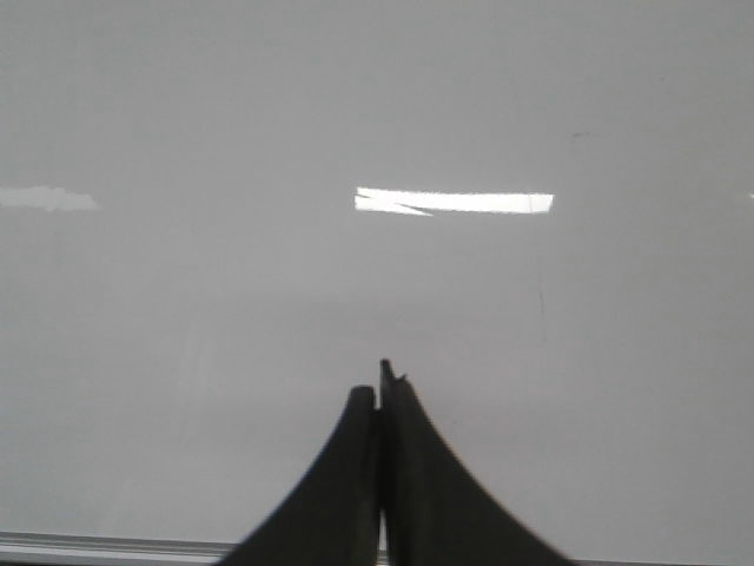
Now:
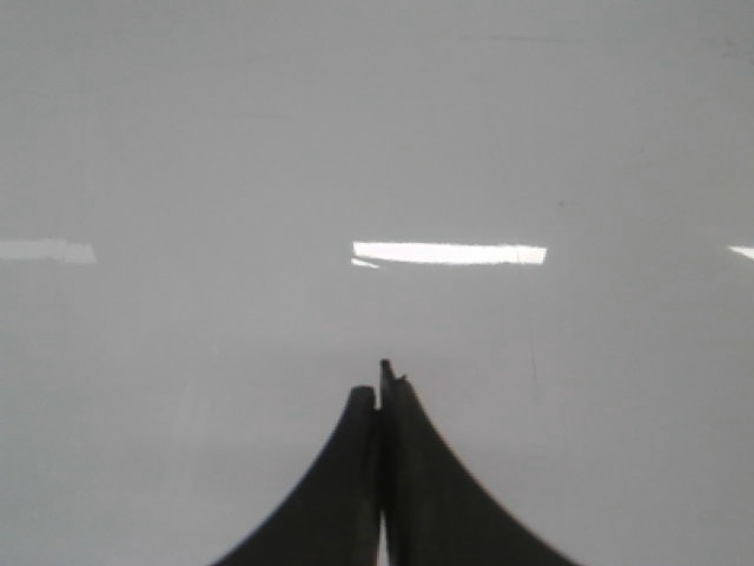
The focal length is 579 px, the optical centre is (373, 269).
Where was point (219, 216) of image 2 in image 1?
[216, 161]
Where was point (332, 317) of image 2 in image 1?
[335, 264]
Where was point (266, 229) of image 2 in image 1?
[265, 174]
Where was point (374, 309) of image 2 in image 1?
[377, 255]
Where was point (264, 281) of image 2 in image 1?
[264, 228]
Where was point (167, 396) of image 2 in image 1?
[170, 345]
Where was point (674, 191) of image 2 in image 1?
[689, 129]
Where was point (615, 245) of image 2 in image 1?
[626, 186]
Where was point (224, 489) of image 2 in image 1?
[230, 436]
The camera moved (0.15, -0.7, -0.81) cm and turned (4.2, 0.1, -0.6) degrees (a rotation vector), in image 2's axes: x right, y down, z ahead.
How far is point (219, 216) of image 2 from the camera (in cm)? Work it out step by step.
Match in image 1: (216, 161)
Lens distortion: small
Without the rotation = (216, 161) rotated by (-4.2, -0.1, 0.6) degrees = (218, 203)
Disparity in y = 203 - 216 = -13 px
Pixels from centre = 203 - 269 = -66 px
Depth = (focal length * move down - pixels from centre * move ahead) / disparity = (579 * (-0.7) - (-66) * (-0.81)) / (-13) = (-405.3 - 53.46) / (-13) = -458.76 / (-13) = 35.3 cm
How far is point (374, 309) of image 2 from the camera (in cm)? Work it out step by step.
Match in image 1: (377, 255)
Lens distortion: small
Without the rotation = (377, 255) rotated by (-4.2, -0.1, 0.6) degrees = (376, 298)
Disparity in y = 298 - 309 = -11 px
Pixels from centre = 298 - 269 = 29 px
Depth = (focal length * move down - pixels from centre * move ahead) / disparity = (579 * (-0.7) - 29 * (-0.81)) / (-11) = (-405.3 - (-23.49)) / (-11) = -381.81 / (-11) = 34.7 cm
